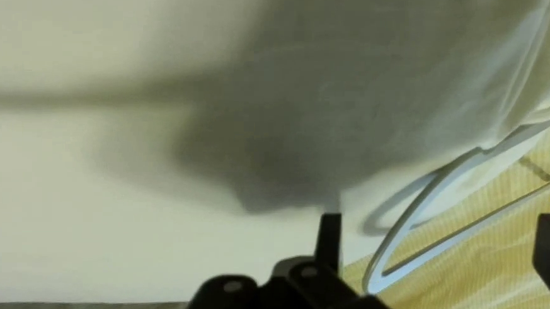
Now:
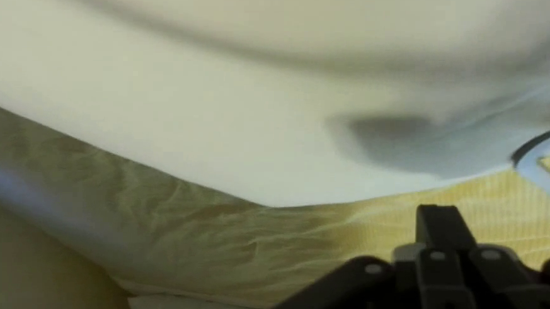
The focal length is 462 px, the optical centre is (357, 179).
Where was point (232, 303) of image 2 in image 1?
out of view
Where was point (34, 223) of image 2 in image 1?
out of view
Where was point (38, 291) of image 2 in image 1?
out of view
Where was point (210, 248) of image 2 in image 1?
out of view
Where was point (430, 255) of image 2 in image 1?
on the gripper
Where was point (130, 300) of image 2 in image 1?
out of view
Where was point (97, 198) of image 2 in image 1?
out of view
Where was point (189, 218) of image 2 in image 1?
out of view
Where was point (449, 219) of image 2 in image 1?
on the gripper
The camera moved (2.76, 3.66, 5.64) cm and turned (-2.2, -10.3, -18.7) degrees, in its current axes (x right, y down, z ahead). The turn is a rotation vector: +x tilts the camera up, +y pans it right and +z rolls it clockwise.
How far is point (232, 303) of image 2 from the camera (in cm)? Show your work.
Same point in image 1: out of view, so can't triangulate
Depth by eye: about 121.8 cm
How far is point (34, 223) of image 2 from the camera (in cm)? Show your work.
Same point in image 1: out of view, so can't triangulate
Depth by eye: about 106.3 cm
